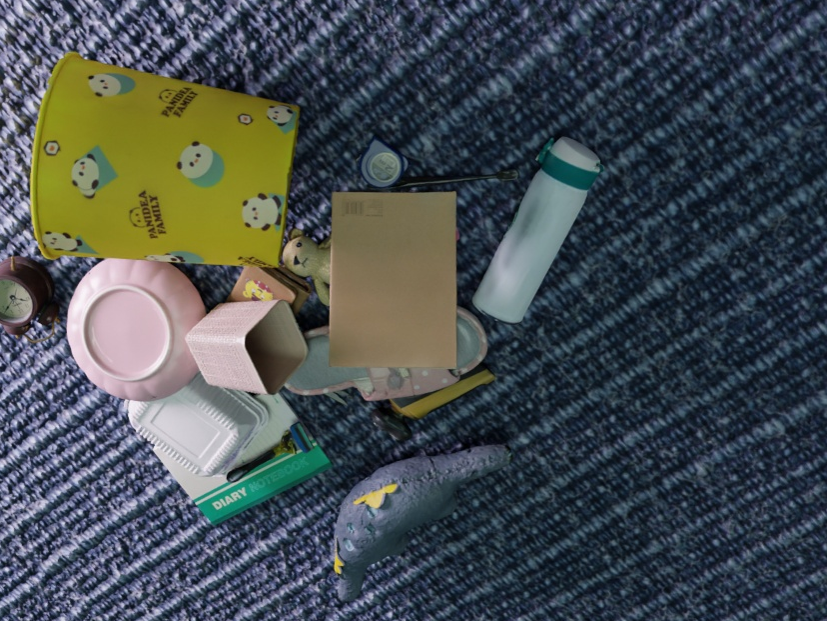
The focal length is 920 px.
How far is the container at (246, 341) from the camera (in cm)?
111.3
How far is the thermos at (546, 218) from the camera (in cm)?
107.5
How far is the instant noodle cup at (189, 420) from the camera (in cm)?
121.8
